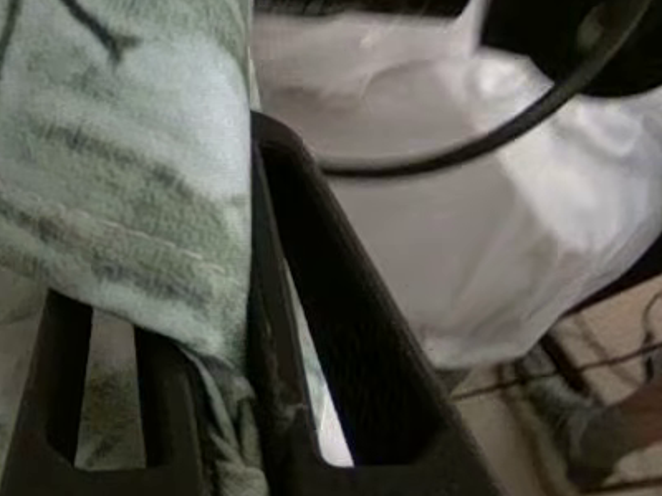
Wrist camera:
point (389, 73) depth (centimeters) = 115.7
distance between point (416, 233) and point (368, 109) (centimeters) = 14.6
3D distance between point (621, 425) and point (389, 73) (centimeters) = 99.5
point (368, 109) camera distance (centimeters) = 118.3
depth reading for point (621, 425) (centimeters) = 193.2
